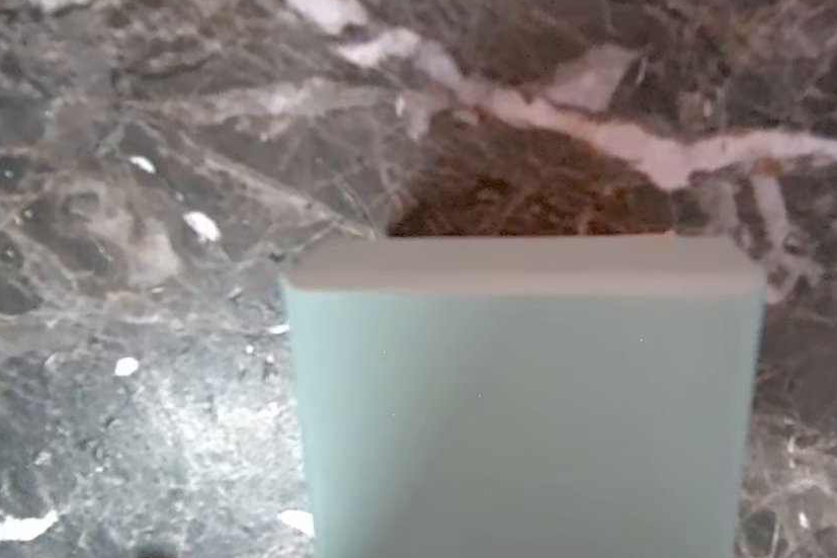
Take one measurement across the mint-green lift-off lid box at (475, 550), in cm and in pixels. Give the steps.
Real size ≈ 4.9 cm
Opposite edges: (316, 550), (732, 550)
Apparent size = 732 - 316 = 416 px
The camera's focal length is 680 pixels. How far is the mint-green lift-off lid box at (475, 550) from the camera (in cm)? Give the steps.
Depth = focal length * real size / apparent size = 680 * 4.9 / 416 = 8.0 cm
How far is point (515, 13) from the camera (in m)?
0.101
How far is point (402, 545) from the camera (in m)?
0.081
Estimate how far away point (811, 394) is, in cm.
12.0
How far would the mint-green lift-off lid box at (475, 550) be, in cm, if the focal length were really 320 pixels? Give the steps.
Depth = focal length * real size / apparent size = 320 * 4.9 / 416 = 3.8 cm
